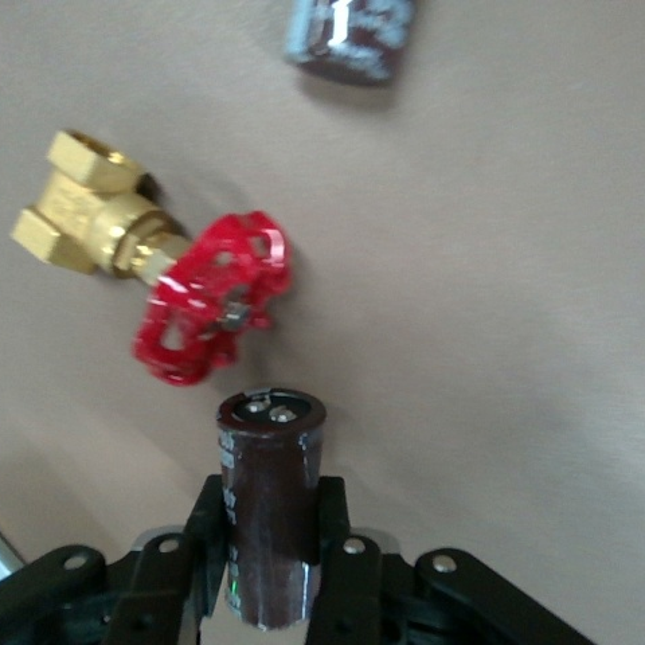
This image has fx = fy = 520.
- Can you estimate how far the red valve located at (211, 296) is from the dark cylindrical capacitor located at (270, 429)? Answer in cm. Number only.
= 3.6
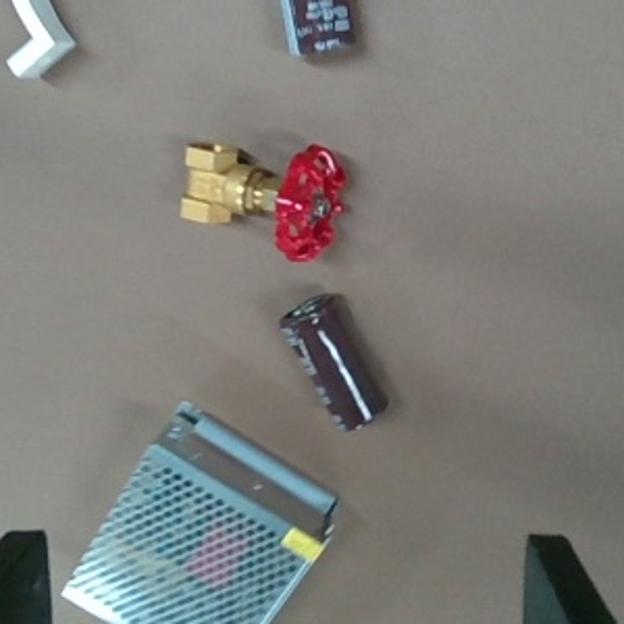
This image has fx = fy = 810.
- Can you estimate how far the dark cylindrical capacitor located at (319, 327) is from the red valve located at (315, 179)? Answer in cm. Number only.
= 7.4
